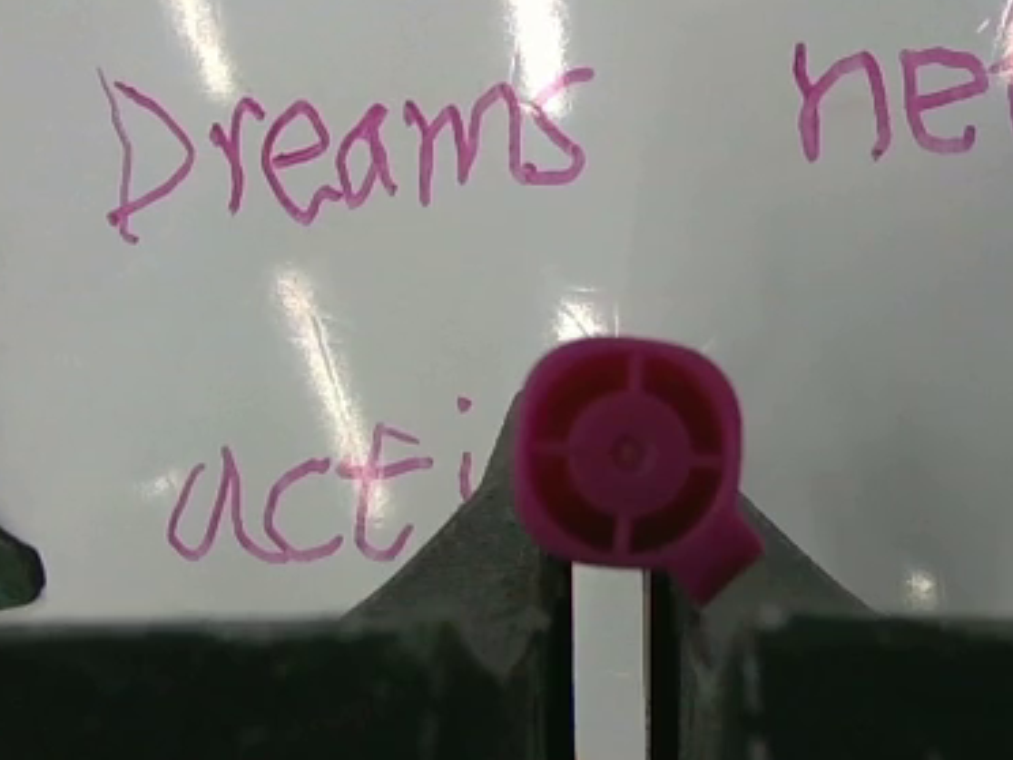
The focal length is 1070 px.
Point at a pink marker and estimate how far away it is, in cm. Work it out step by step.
Pixel: (630, 453)
Opposite edges: (637, 339), (637, 567)
Apparent size = 567 - 339 = 228 px
Actual size ≈ 1.5 cm
Depth = focal length × actual size / apparent size = 1070 × 1.5 / 228 = 7.0 cm
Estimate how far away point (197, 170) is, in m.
0.238
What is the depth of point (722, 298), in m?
0.206
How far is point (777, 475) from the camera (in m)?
0.206
